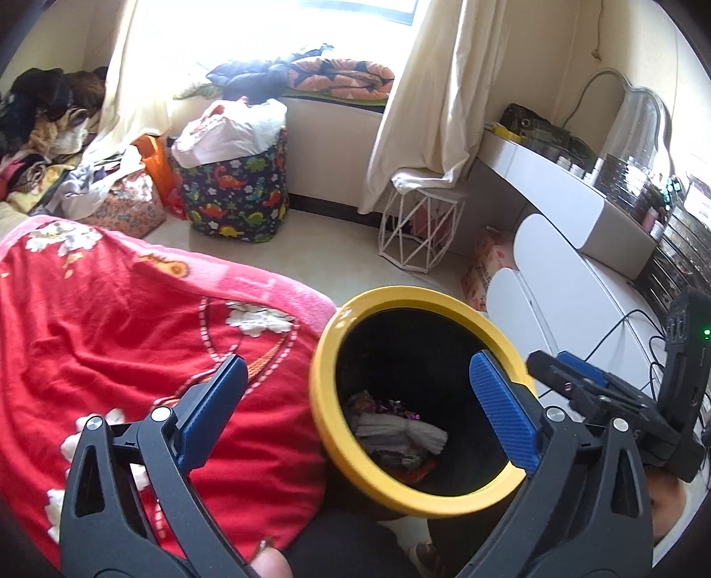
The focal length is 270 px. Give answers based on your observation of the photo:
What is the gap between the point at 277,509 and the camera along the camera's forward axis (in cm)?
16.2

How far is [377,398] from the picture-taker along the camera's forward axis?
444 mm

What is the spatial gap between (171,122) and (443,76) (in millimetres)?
1455

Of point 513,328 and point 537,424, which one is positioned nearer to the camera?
point 537,424

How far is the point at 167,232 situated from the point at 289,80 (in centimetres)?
97.2

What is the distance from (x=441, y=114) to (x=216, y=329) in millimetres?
1146

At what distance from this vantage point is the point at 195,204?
1.028m

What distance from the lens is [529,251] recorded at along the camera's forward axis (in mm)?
636

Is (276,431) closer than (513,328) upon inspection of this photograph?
Yes

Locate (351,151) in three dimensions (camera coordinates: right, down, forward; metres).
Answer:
(-0.018, -0.660, 1.265)

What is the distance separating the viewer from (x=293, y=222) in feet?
4.590

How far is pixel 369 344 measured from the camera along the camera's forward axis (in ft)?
1.078

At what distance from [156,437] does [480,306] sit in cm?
112.5

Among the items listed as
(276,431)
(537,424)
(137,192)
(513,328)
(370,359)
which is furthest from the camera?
(137,192)

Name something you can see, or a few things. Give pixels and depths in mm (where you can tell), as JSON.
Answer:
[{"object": "white dresser", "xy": [578, 276], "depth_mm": 432}, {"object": "dinosaur-print hamper", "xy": [236, 196], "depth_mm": 1001}, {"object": "white wire stool", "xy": [418, 231]}, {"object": "red flowered blanket", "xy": [133, 356], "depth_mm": 210}]

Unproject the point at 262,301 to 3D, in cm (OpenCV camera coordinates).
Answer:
(-10.6, 2.1, 30.3)

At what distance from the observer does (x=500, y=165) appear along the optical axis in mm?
861

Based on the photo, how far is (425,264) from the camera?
132.6cm
